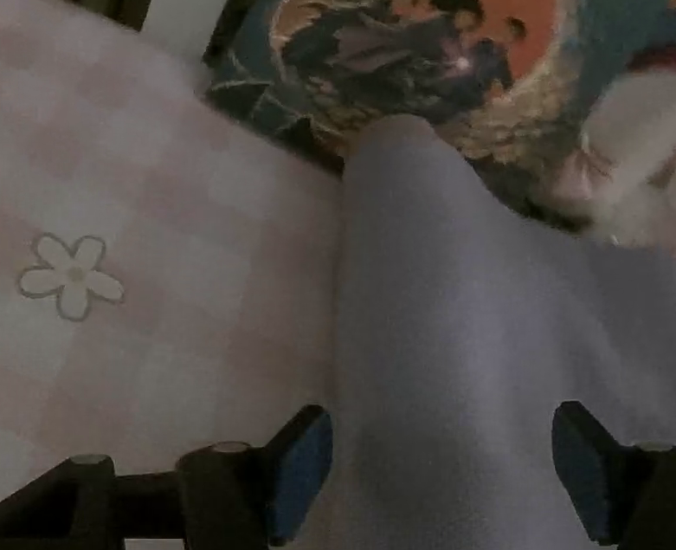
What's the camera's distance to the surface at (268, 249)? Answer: 26.9 cm.
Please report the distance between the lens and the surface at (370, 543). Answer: 14.8 cm.
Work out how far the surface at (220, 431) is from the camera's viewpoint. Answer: 20.9 cm.
